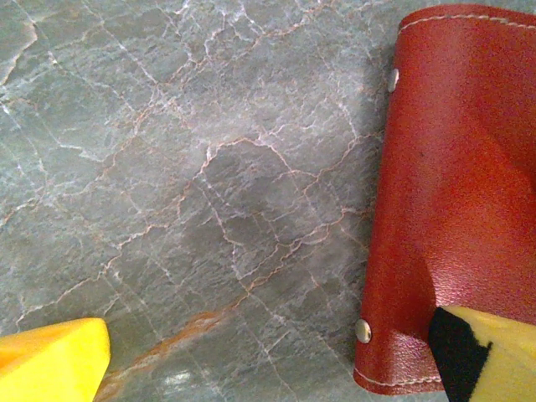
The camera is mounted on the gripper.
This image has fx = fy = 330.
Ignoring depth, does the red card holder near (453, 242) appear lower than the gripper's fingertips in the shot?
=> no
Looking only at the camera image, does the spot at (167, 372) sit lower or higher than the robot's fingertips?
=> lower
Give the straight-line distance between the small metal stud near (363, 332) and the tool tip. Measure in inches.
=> 1.1 in
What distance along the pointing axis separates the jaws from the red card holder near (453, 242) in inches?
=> 0.3 in
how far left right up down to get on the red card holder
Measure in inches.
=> 2.0 in right, then 0.9 in up
